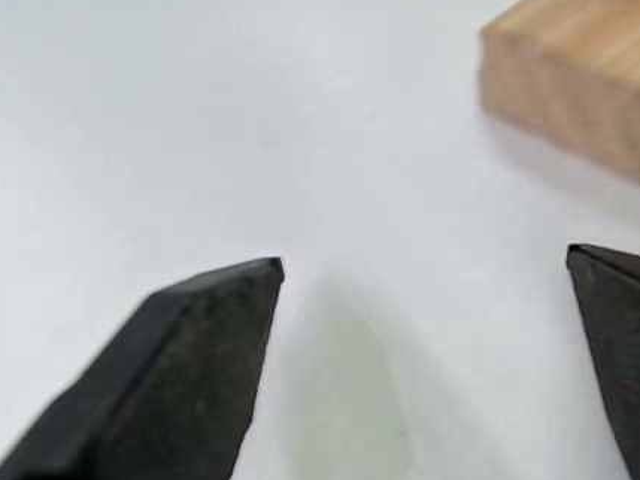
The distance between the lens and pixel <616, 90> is 93 millimeters.
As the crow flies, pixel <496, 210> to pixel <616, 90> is 39 millimeters.
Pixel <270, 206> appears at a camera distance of 135 millimeters.
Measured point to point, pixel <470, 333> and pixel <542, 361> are 16 millimeters apart.
